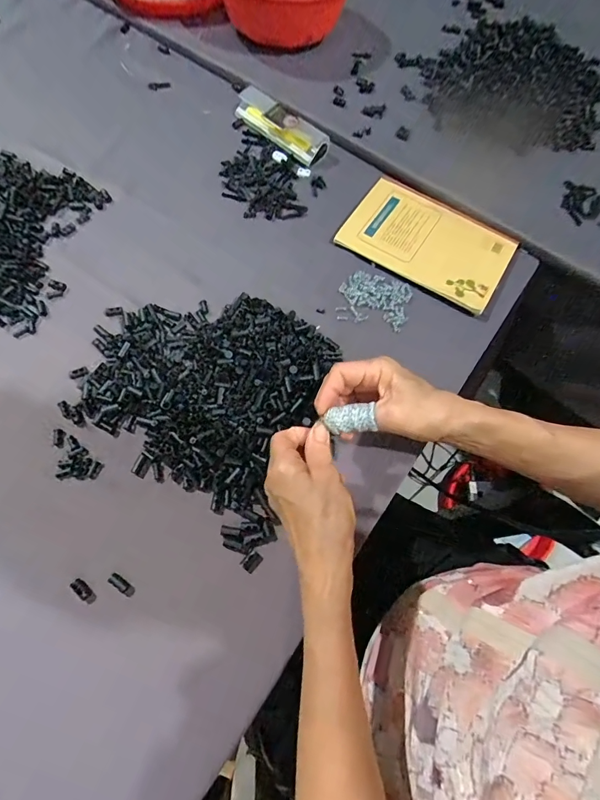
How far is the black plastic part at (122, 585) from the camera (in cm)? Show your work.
Endpoints: (110, 575), (133, 595)
Physical span ≈ 2.6 cm
Apparent span = √((133 - 110)² + (595 - 575)²) = 30 px
Focal length ≈ 410 px
Depth = focal length · physical span / apparent span = 410 · 2.6 / 30 = 35.5 cm
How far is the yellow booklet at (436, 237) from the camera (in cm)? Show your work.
Endpoints: (355, 206), (500, 281)
Physical span ≈ 21.1 cm
Apparent span = √((500 - 355)² + (281 - 206)²) = 163 px
Depth = focal length · physical span / apparent span = 410 · 21.1 / 163 = 53.1 cm
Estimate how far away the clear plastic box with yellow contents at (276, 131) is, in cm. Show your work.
Endpoints: (239, 96), (325, 154)
Physical span ≈ 15.3 cm
Apparent span = √((325 - 239)² + (154 - 96)²) = 104 px
Depth = focal length · physical span / apparent span = 410 · 15.3 / 104 = 60.3 cm
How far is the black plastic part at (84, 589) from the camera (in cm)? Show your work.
Endpoints: (73, 580), (93, 602)
Physical span ≈ 2.6 cm
Apparent span = √((93 - 73)² + (602 - 580)²) = 30 px
Depth = focal length · physical span / apparent span = 410 · 2.6 / 30 = 35.5 cm
